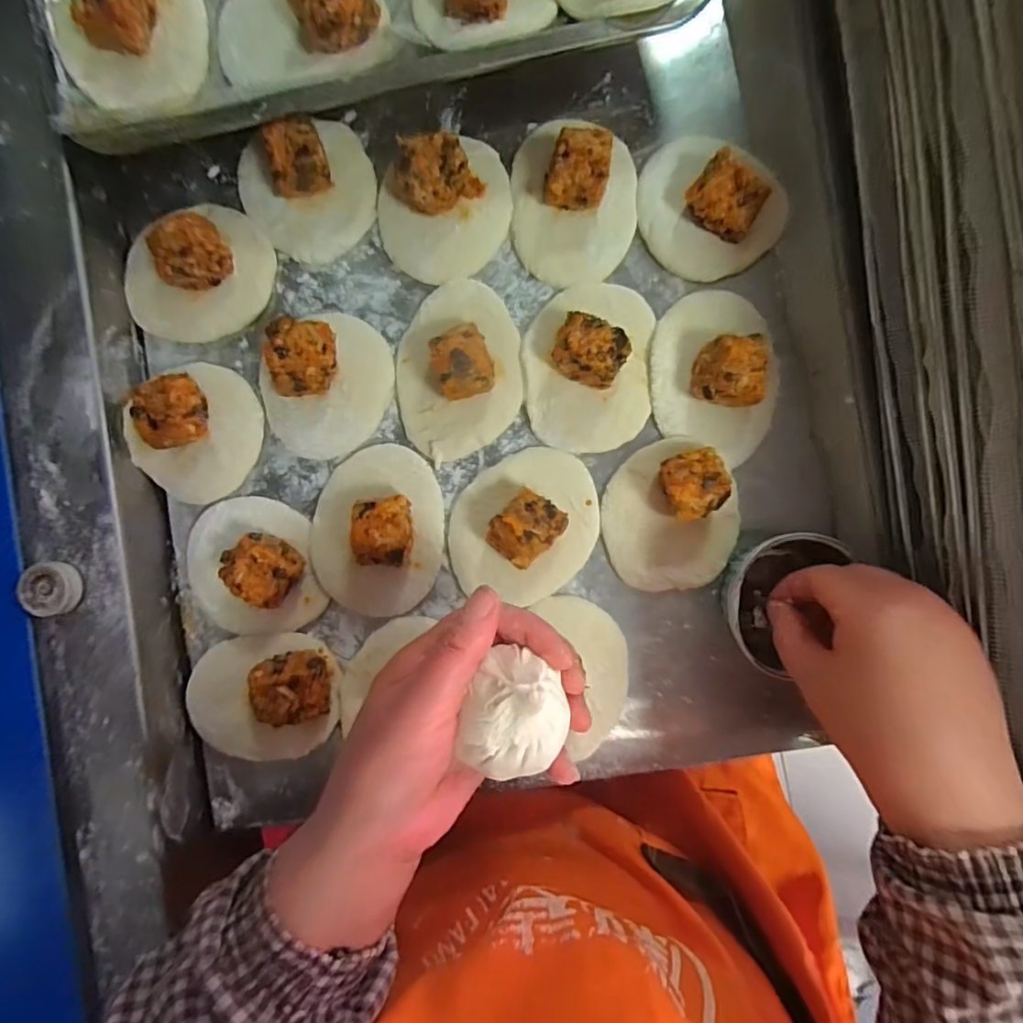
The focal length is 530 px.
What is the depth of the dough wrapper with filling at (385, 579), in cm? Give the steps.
Edges: (377, 443), (377, 618)
Real size ≈ 10.6 cm
Size in the image = 618 − 443 = 175 px
Distance = focal length × real size / size in the image = 530 × 10.6 / 175 = 32.1 cm
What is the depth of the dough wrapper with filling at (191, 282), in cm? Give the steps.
Edges: (125, 271), (277, 271)
Real size ≈ 9.6 cm
Size in the image = 277 − 125 = 152 px
Distance = focal length × real size / size in the image = 530 × 9.6 / 152 = 33.5 cm
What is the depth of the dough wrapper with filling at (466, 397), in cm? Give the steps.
Edges: (459, 280), (459, 460)
Real size ≈ 11.1 cm
Size in the image = 460 − 280 = 180 px
Distance = focal length × real size / size in the image = 530 × 11.1 / 180 = 32.7 cm
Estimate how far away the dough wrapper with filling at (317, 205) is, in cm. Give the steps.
Edges: (313, 120), (313, 267)
Real size ≈ 9.3 cm
Size in the image = 267 − 120 = 147 px
Distance = focal length × real size / size in the image = 530 × 9.3 / 147 = 33.5 cm
